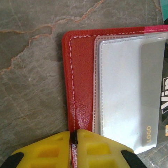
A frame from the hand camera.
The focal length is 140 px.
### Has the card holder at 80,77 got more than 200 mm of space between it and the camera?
No

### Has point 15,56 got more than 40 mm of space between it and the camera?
Yes

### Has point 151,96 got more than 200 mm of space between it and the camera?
No

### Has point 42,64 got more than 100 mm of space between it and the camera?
No

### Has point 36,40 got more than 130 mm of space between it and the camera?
No

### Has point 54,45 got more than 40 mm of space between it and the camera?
Yes

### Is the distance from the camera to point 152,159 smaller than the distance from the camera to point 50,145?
No

